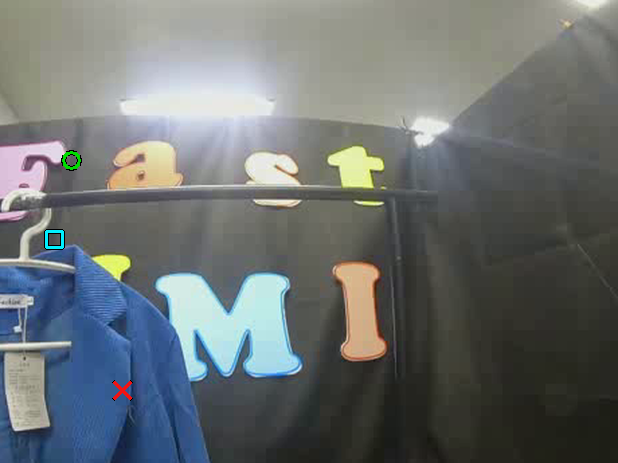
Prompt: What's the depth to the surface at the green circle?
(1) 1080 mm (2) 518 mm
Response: 1

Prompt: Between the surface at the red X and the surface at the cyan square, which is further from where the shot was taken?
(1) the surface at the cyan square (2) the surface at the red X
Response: 1

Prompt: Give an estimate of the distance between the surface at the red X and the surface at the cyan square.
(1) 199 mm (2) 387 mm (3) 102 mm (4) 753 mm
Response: 4

